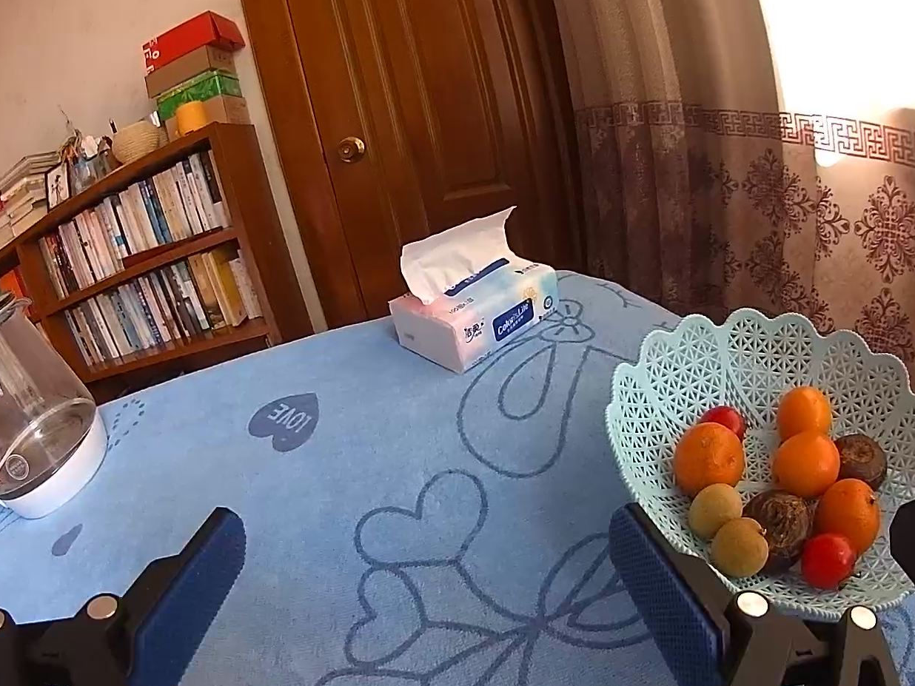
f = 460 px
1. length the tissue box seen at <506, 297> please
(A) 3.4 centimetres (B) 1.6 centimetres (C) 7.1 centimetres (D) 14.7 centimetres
D
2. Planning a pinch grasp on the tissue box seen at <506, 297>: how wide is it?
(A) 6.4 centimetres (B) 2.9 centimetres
A
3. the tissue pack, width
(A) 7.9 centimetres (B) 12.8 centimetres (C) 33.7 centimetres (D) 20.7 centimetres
B
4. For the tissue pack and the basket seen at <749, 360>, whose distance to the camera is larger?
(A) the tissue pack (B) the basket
A
